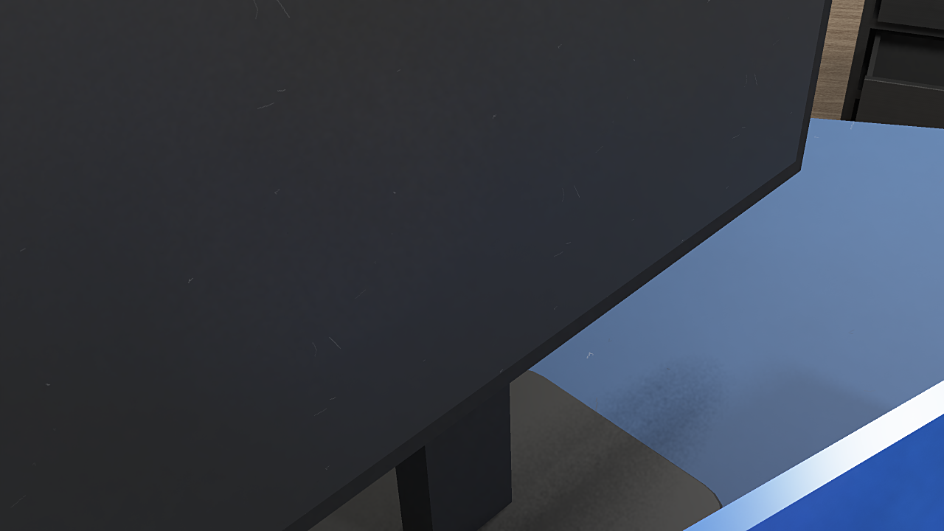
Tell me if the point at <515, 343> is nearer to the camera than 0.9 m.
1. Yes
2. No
1
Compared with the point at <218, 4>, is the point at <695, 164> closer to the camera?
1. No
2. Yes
1
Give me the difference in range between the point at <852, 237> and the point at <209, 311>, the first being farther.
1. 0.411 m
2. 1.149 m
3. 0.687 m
1
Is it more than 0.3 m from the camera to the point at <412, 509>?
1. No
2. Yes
2
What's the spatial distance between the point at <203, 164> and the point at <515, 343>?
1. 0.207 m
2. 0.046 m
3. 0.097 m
1
